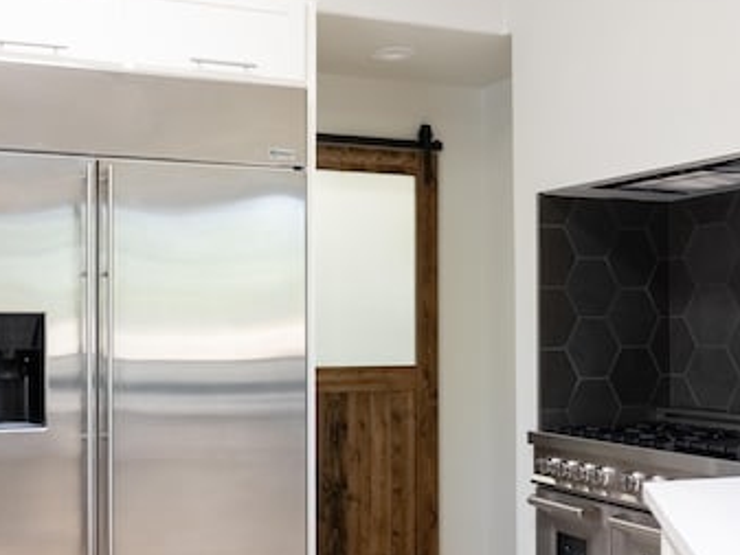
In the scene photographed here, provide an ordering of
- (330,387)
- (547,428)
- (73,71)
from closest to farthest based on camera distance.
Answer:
(73,71) < (547,428) < (330,387)

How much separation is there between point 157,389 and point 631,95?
70.5 inches

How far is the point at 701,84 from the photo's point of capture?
3.03 metres

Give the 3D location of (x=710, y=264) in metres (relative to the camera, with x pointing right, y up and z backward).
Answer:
(1.28, 0.04, -3.85)

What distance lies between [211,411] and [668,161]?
1614mm

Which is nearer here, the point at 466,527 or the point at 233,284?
the point at 233,284

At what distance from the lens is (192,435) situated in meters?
2.98

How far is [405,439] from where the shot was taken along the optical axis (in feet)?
14.9

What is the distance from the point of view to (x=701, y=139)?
3.03 meters

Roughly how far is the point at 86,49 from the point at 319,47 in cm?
126

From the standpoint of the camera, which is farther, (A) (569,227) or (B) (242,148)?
(A) (569,227)

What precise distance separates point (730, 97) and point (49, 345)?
6.87ft

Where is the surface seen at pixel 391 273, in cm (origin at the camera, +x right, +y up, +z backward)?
(10, 2, -457)

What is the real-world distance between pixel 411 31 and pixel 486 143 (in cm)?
115

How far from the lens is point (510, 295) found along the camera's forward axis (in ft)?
15.6

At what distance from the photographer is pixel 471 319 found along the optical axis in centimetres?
479

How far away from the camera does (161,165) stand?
2971mm

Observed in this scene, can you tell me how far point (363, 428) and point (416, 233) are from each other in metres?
0.95

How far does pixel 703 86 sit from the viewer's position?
302 centimetres

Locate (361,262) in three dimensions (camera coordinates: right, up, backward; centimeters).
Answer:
(-4, 7, -450)

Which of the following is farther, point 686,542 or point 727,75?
point 727,75

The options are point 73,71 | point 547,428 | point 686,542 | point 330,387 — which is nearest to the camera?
point 686,542

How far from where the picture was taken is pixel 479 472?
4.77 m
